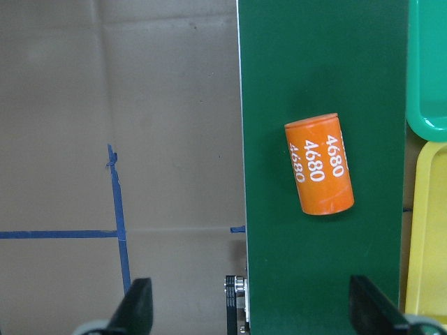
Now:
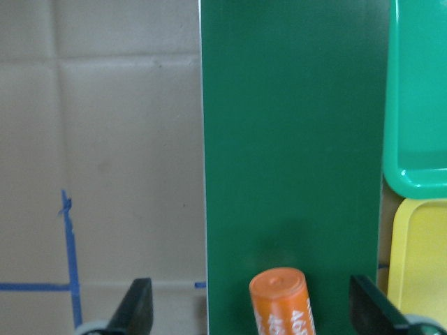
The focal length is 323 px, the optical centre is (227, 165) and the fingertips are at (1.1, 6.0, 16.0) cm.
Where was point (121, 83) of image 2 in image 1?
[159, 44]
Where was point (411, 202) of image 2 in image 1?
[433, 145]
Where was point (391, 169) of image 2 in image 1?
[414, 114]
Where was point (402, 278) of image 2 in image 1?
[425, 220]
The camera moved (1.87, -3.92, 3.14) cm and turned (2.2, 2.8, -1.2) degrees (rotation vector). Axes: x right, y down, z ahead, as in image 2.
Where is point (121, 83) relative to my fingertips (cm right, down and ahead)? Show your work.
Match in image 1: (159, 44)
Lens distortion: small
Corrected for the turn = (159, 44) rotated by (-2.2, -2.8, 1.2) degrees = (146, 55)
Disparity in y = 55 - 83 = -28 px
Pixels from centre = 55 - 165 = -110 px
Depth = (focal length * move down - pixels from centre * move ahead) / disparity = (323 * (-3.92) - (-110) * 3.14) / (-28) = (-1266.16 - (-345.4)) / (-28) = -920.76 / (-28) = 32.9 cm
Right of the camera = (x - centre x) * depth / focal length = (121 - 227) * 32.9 / 323 = -10.8 cm
Down from the camera = (y - centre y) * depth / focal length = (83 - 165) * 32.9 / 323 = -8.4 cm
Offset = (right, down, depth) - fingertips = (-10.8, -8.4, 32.9) - (1.1, 6.0, 16.0) = (-11.9, -14.4, 16.9) cm
Between the fingers? no
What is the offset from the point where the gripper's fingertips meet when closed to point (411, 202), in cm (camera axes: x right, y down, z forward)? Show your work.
Match in image 1: (433, 145)
Lens distortion: small
Corrected for the turn = (433, 145) rotated by (-2.2, -2.8, 1.2) degrees = (411, 162)
Disparity in y = 162 - 202 = -40 px
Pixels from centre = 162 - 165 = -3 px
Depth = (focal length * move down - pixels from centre * move ahead) / disparity = (323 * (-3.92) - (-3) * 3.14) / (-40) = (-1266.16 - (-9.42)) / (-40) = -1256.74 / (-40) = 31.4 cm
Right of the camera = (x - centre x) * depth / focal length = (411 - 227) * 31.4 / 323 = 17.9 cm
Down from the camera = (y - centre y) * depth / focal length = (202 - 165) * 31.4 / 323 = 3.6 cm
Offset = (right, down, depth) - fingertips = (17.9, 3.6, 31.4) - (1.1, 6.0, 16.0) = (16.8, -2.4, 15.4) cm
Between the fingers? no
